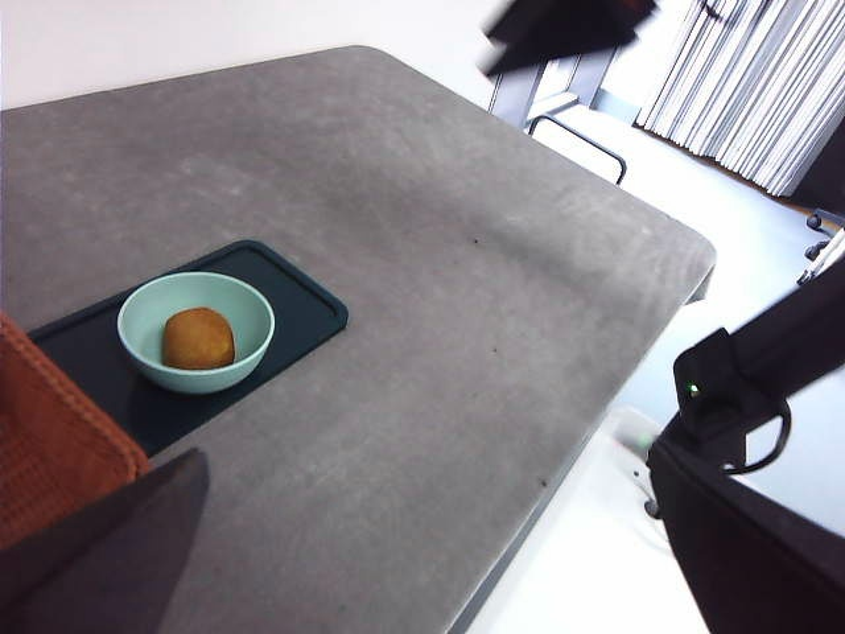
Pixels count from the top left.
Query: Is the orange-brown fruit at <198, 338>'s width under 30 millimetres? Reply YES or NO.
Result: NO
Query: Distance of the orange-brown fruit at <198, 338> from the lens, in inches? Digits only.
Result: 20
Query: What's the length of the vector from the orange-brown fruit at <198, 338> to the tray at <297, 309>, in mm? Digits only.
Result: 130
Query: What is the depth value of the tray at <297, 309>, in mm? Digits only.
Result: 614
